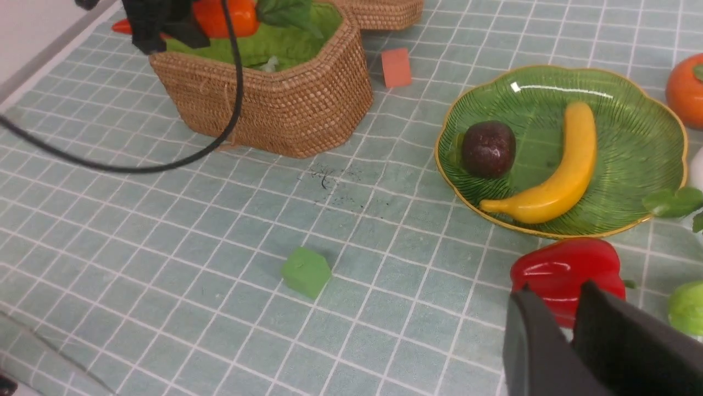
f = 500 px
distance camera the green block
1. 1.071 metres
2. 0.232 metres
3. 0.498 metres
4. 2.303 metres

3.

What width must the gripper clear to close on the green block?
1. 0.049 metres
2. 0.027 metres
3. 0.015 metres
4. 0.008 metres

1.

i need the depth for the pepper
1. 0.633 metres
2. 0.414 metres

2.

